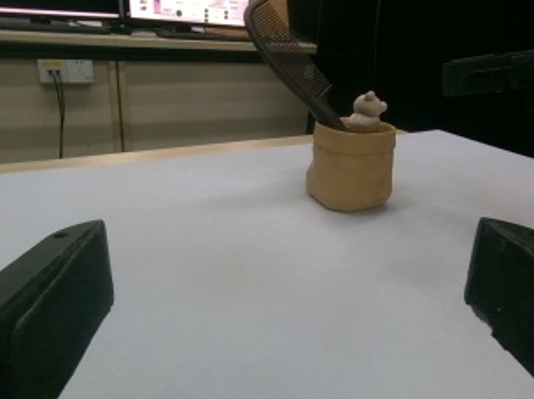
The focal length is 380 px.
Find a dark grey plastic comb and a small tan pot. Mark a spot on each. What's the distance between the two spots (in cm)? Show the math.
Dark grey plastic comb: pixel (295, 69), depth ≈ 35.1 cm
Small tan pot: pixel (349, 172), depth ≈ 34.8 cm
Offset in the image plane ≈ 10.8 cm
Depth offset = 35.1 - 34.8 = 0.3 cm
Distance = √(offset in the image plane² + depth offset²) = √(10.8² + 0.3²) = 10.8 cm
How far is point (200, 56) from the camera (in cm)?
145.2
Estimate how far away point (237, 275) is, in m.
0.266
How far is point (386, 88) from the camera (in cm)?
132.0
